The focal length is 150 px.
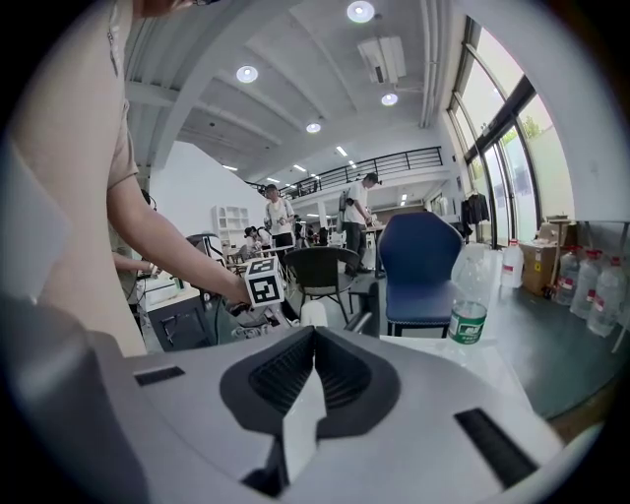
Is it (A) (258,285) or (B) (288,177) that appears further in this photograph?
(B) (288,177)

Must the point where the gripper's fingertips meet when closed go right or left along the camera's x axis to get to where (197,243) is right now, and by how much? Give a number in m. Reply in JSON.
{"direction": "left", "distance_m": 1.888}

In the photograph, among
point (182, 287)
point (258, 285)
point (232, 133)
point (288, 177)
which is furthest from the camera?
point (288, 177)

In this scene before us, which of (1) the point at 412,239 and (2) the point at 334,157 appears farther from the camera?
(2) the point at 334,157

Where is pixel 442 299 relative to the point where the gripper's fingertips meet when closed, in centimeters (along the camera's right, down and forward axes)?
(52.8, 14.4, 39.0)

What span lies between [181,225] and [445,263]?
3984 millimetres

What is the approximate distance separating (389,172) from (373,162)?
2.836 feet

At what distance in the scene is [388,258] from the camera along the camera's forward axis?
76.0cm

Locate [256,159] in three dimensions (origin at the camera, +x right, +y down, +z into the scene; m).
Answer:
(-3.293, -5.001, 6.935)

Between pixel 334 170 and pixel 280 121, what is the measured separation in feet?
10.44

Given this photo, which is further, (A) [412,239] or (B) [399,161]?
(B) [399,161]

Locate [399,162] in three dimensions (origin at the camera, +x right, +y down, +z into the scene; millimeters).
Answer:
(3090, -3396, 4713)

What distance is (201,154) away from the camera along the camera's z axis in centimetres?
284.0

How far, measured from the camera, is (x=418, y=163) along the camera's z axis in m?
4.27

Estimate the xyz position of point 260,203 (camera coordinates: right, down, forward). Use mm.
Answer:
(-1895, -1637, 4619)

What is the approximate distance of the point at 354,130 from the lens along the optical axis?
200.89 inches

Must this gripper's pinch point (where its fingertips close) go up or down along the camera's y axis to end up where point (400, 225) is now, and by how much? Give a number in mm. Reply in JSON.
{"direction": "up", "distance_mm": 201}

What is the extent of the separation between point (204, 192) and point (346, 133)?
19.158 ft

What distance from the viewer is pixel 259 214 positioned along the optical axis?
178.49 inches

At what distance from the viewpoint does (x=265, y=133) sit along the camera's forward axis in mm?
5326

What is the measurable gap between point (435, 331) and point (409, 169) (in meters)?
5.63

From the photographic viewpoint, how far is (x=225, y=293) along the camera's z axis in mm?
275

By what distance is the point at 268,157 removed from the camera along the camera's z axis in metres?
6.68

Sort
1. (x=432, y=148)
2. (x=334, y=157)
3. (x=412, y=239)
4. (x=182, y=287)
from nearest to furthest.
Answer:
(x=412, y=239), (x=182, y=287), (x=432, y=148), (x=334, y=157)

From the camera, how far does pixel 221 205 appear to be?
135.52 inches

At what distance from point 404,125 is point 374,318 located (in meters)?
7.30

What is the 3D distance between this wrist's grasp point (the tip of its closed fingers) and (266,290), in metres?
0.19
